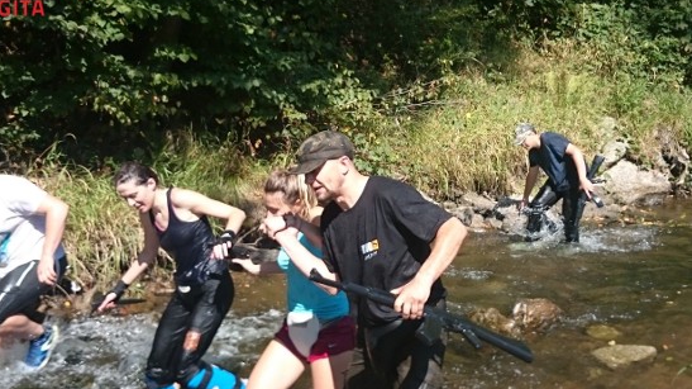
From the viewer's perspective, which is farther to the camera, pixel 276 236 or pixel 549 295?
pixel 549 295

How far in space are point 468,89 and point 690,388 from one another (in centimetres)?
814

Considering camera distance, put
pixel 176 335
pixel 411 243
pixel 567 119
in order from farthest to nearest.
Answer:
1. pixel 567 119
2. pixel 176 335
3. pixel 411 243

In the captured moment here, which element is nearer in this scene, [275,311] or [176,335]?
[176,335]

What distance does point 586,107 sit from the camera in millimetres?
13311

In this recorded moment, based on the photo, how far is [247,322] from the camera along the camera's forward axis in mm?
7331

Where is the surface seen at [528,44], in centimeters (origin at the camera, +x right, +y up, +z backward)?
(364, 298, -1533)

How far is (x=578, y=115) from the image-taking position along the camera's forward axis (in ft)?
42.5

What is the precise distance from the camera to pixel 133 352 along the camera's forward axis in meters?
6.67

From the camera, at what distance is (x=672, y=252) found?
369 inches

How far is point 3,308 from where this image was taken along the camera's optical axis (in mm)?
5378

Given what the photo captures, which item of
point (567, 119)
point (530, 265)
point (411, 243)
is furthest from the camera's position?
point (567, 119)

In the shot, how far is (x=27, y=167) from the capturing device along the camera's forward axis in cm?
897

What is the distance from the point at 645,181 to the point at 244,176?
679 cm

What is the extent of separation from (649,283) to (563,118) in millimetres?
5220

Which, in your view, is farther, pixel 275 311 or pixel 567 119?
pixel 567 119

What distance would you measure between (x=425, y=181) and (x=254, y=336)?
16.1 feet

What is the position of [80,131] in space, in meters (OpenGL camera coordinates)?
(-3.28, 0.78, -9.81)

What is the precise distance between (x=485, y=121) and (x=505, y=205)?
1.84 m

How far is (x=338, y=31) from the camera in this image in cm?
1274

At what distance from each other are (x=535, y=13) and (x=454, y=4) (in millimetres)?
2563

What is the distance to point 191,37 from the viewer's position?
990 centimetres

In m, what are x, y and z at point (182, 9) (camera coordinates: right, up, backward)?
(-1.85, 2.10, -8.94)
